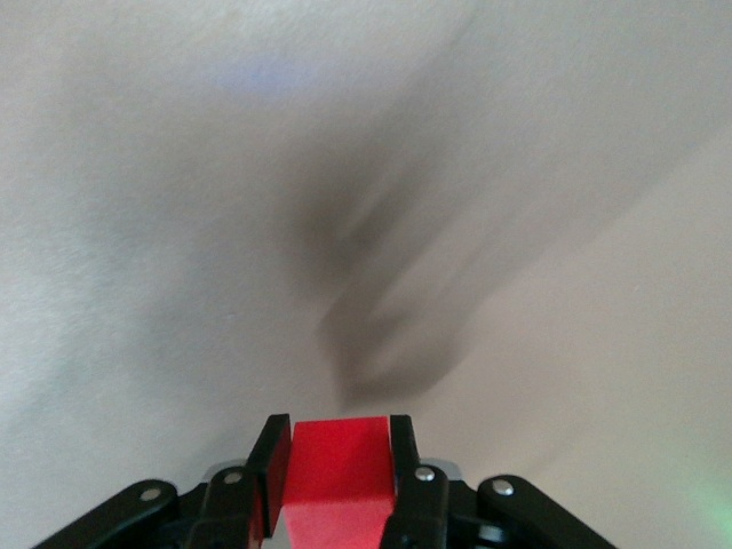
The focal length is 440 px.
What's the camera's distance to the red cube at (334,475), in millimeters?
138 mm.
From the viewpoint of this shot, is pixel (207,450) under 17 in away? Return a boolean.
True
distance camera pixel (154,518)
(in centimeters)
10.2 cm.
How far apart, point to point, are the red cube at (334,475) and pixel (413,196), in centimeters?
9.7 cm.
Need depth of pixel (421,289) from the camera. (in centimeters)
17.7 cm.
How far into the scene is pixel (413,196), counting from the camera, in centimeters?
15.9 cm.
